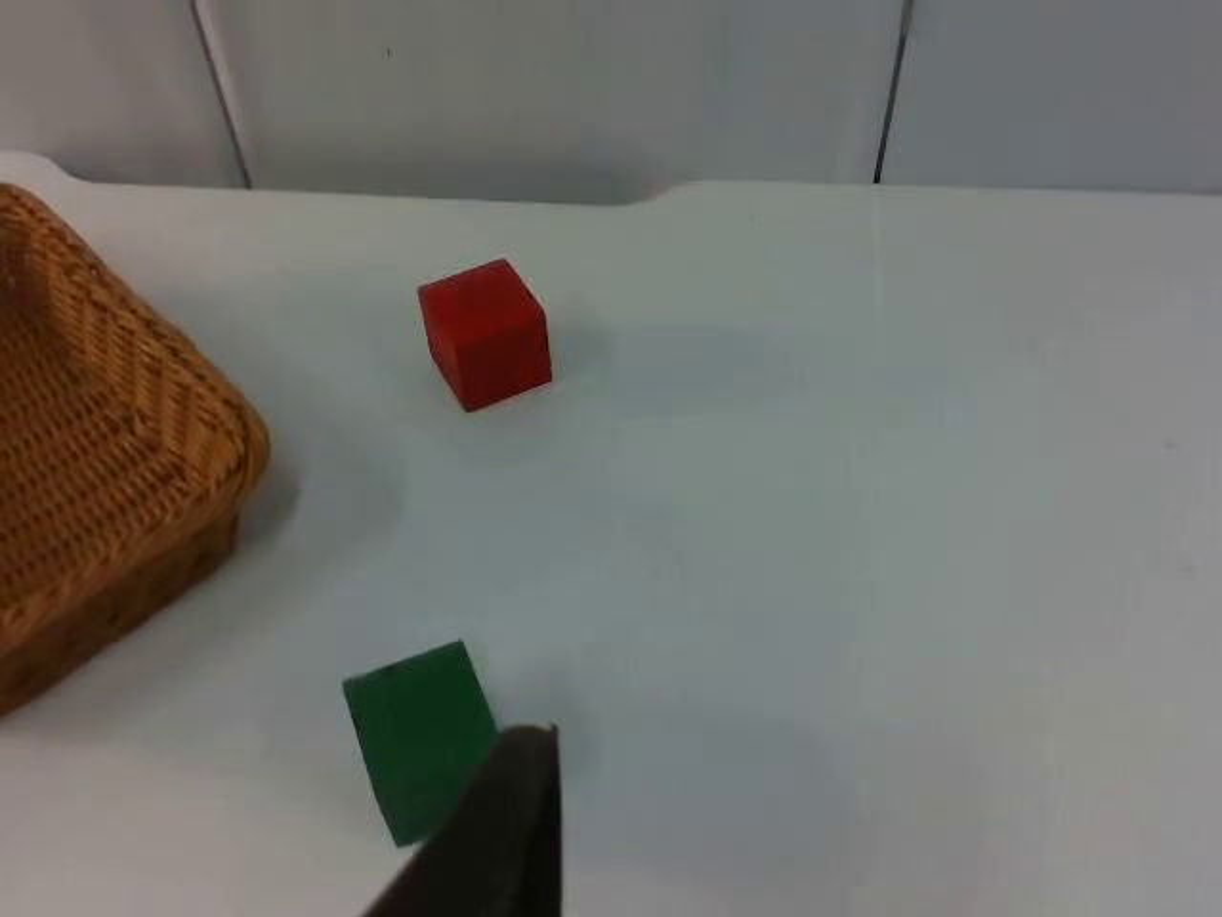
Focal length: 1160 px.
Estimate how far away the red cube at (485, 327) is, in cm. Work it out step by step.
True span ≈ 6.8 cm
Opposite edges: (466, 270), (509, 399)
Span in the image = sqrt((509 - 466)^2 + (399 - 270)^2) = 136 px
Distance = focal length * true span / span in the image = 1160 * 6.8 / 136 = 58.0 cm
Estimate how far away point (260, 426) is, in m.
0.50
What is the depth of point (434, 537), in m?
0.54
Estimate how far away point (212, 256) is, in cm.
67.8
